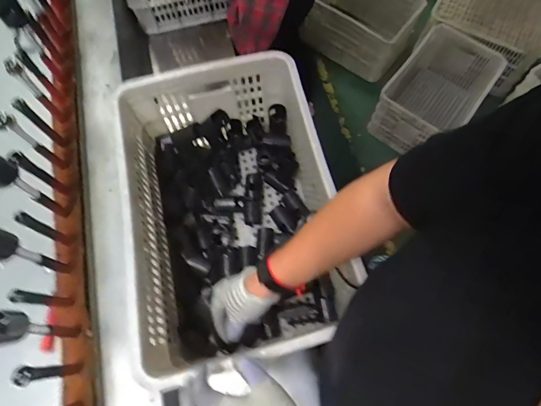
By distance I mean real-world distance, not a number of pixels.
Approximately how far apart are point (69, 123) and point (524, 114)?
771 millimetres

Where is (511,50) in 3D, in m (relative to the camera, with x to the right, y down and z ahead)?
(1.177, -0.743, 1.687)

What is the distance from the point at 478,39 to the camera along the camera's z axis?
1.817m

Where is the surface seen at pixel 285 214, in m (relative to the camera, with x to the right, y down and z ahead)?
(0.034, 0.025, 0.832)

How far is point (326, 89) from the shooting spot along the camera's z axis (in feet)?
6.521

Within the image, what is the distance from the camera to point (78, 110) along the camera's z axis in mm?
798

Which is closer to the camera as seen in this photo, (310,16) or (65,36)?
(65,36)

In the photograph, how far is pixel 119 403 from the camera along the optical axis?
604 millimetres

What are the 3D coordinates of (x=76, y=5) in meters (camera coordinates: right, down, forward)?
(-0.487, -0.495, 0.905)

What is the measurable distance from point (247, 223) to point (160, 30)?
71.7 centimetres

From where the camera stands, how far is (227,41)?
113.7 cm

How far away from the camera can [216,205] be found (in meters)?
0.885

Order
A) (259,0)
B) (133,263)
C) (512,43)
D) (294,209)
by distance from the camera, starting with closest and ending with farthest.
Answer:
1. (133,263)
2. (294,209)
3. (259,0)
4. (512,43)

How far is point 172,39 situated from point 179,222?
0.667 metres

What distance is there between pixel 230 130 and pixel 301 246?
468 millimetres

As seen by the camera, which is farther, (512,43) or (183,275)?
(512,43)

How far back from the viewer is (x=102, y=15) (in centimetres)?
93.5

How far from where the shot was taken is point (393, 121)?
1618 mm

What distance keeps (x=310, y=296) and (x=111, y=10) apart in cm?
89.5

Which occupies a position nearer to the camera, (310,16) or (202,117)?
(202,117)

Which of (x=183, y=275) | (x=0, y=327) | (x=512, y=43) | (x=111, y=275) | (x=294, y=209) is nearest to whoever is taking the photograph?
(x=0, y=327)

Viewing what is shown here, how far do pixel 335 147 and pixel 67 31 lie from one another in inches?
49.71

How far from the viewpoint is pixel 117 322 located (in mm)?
651
